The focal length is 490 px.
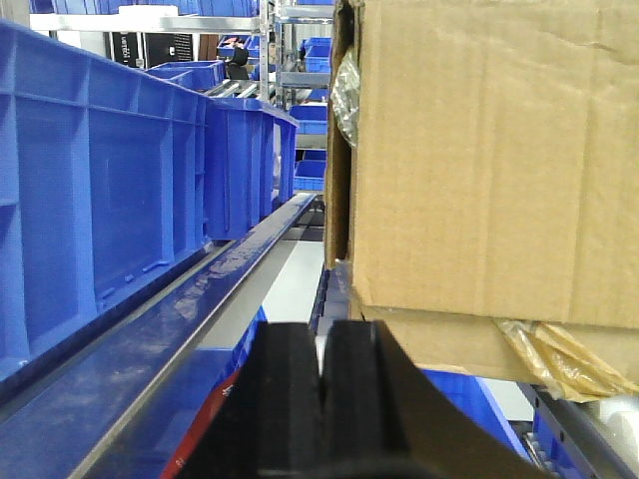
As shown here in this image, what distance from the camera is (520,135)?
0.245 metres

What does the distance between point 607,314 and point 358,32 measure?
18.9cm

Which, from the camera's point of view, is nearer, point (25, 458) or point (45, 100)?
point (25, 458)

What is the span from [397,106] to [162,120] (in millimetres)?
248

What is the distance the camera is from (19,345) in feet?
0.841

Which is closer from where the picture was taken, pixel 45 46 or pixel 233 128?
pixel 45 46

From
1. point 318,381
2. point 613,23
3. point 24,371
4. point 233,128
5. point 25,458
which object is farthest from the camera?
point 233,128

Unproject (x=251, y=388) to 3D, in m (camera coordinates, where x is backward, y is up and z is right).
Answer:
(-0.085, -0.028, -0.012)

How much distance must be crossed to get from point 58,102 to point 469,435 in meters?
0.273

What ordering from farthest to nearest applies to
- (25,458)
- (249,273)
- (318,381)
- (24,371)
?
(249,273)
(24,371)
(25,458)
(318,381)

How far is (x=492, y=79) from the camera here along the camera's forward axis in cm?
23.8

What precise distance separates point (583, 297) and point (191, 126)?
39.1 cm

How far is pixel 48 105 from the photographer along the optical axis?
0.262 m

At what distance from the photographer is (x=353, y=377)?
0.291ft

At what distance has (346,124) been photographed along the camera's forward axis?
0.259 metres

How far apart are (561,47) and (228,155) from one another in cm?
40.6

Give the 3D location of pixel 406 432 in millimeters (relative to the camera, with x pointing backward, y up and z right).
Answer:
(-70, -29, 12)

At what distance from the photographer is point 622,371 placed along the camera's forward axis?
0.850 ft

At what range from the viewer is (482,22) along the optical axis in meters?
0.233

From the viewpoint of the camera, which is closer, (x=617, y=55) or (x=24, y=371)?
(x=617, y=55)

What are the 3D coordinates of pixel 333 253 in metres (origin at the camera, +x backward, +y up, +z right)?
(-0.322, -0.020, 0.010)

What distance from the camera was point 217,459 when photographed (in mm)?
69

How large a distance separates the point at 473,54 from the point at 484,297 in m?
0.123
